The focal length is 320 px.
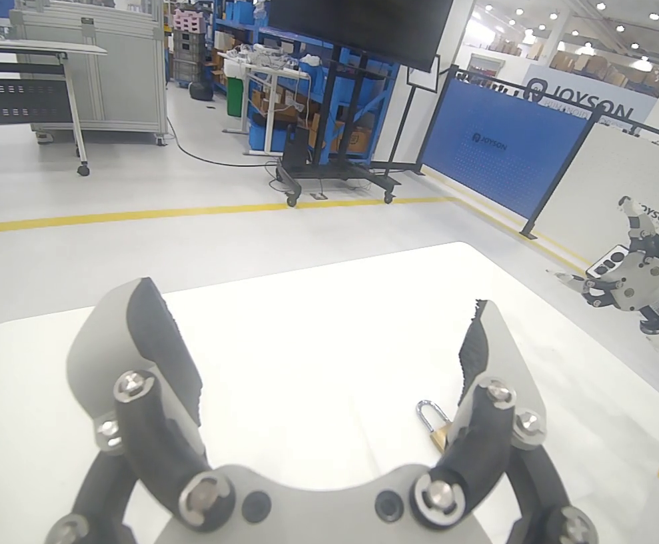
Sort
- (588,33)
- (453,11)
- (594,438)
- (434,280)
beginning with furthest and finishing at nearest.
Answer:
(588,33), (453,11), (434,280), (594,438)

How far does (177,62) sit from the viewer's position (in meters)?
4.90

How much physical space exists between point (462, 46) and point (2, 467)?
15.231ft

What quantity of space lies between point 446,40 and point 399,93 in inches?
26.47

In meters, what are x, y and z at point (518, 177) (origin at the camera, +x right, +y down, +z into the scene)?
(1.863, -0.929, 3.122)

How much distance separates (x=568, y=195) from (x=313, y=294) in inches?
124.98

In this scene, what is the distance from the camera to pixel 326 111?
254.4 cm

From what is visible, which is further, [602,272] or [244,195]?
[244,195]

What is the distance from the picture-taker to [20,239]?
151.0 centimetres

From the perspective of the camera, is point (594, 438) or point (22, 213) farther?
point (22, 213)

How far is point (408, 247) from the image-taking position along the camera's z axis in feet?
7.93

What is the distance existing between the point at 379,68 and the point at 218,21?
3060 millimetres

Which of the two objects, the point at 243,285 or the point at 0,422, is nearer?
the point at 0,422

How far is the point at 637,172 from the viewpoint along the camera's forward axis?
2.33 m

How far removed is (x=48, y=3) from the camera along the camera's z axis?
6.757ft

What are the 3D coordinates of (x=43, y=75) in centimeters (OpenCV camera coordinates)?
(-182.7, -126.2, 195.1)

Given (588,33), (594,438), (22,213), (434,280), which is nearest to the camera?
(594,438)

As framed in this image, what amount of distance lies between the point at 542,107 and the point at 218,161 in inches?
116.99

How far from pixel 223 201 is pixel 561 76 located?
4.37m

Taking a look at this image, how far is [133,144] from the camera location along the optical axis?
2852 mm

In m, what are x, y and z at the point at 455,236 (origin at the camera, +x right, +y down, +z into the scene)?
(1.099, -0.310, 2.784)

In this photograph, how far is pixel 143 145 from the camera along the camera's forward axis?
2880 millimetres

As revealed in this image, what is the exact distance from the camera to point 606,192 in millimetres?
2527
